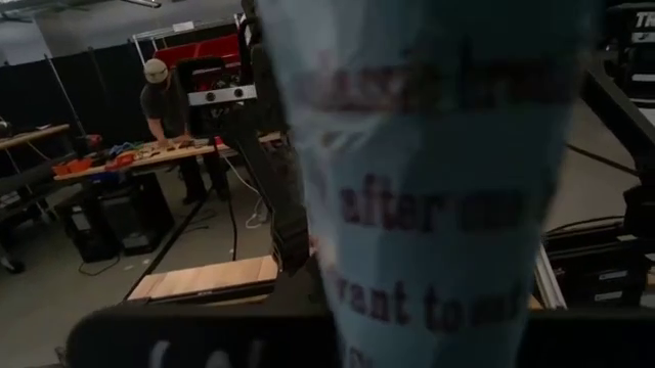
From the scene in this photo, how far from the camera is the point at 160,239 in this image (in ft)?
8.95

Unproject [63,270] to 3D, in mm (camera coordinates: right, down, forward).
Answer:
(-2193, 687, 2700)

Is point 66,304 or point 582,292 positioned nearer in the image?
point 582,292

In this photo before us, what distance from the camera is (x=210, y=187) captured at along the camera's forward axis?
3532 mm

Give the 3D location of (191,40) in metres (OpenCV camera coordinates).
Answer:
(-1.704, -1.815, 4.059)

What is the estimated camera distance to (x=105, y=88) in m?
3.89

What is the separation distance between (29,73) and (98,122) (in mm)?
906

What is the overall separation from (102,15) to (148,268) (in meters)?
3.37

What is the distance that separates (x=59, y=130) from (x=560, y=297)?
427.0 cm

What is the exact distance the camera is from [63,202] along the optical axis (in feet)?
8.50

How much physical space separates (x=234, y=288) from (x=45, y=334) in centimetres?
215.8

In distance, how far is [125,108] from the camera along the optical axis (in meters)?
3.90

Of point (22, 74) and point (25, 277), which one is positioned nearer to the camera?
point (25, 277)

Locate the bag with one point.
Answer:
(430, 174)

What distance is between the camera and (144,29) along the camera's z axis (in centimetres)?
402.3

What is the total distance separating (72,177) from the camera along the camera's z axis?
2.56 metres

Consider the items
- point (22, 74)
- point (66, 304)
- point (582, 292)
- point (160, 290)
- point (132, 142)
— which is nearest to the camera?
point (582, 292)

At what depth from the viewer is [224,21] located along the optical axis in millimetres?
4079
